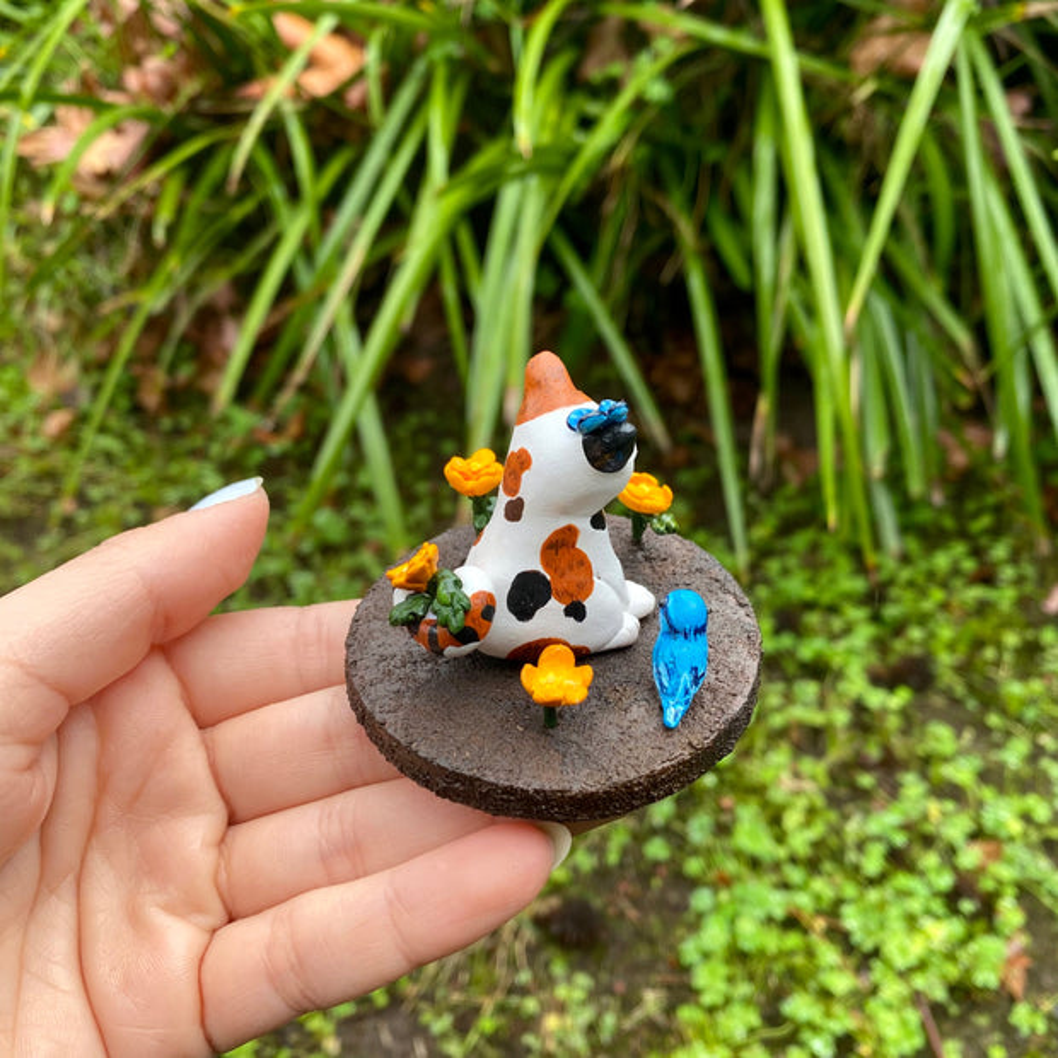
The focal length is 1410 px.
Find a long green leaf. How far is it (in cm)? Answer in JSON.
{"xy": [997, 304], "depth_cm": 67.8}
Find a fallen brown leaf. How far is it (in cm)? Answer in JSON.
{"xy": [69, 137], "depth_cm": 78.7}
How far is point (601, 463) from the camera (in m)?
0.480
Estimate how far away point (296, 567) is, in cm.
78.5
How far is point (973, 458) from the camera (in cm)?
81.6
